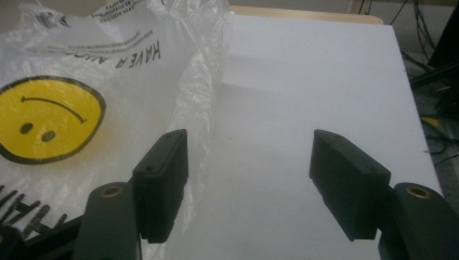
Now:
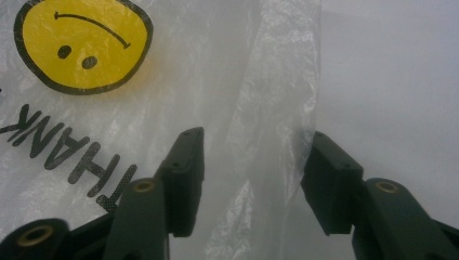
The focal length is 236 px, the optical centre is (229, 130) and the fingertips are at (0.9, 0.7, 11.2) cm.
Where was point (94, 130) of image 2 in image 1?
[46, 194]
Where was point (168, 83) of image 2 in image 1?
[114, 151]
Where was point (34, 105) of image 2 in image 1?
out of view
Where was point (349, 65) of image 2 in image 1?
[261, 127]
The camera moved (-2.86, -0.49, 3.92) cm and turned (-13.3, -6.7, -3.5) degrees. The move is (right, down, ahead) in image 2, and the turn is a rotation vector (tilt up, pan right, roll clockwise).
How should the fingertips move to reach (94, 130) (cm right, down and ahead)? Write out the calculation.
Match in image 1: (46, 194)
Lens distortion: small
Corrected for the turn = (46, 194) rotated by (13.3, 6.7, 3.5) degrees = (89, 126)
Parallax in x = 89 - 94 = -5 px, too small to triangulate
Estimated depth: about 16.9 cm
Right of the camera = (x - centre x) * depth / focal length = (94 - 229) * 16.9 / 236 = -9.7 cm
Down from the camera = (y - centre y) * depth / focal length = (130 - 130) * 16.9 / 236 = 0.0 cm
From the fingertips = (right, down, depth) - fingertips = (-9.7, 0.0, 16.9) - (0.9, 0.7, 11.2) = (-10.6, -0.7, 5.7) cm
If I closed now, would that point be between the fingertips? no
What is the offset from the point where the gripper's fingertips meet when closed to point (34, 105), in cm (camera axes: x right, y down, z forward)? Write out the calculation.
Match in image 1: out of view, so can't triangulate
Estimated depth: about 18.3 cm
Right of the camera: about -15.3 cm
Down from the camera: about -1.9 cm
From the fingertips = (right, down, depth) - fingertips = (-15.3, -1.9, 18.3) - (0.9, 0.7, 11.2) = (-16.2, -2.6, 7.1) cm
If I closed now, would that point be between the fingertips? no
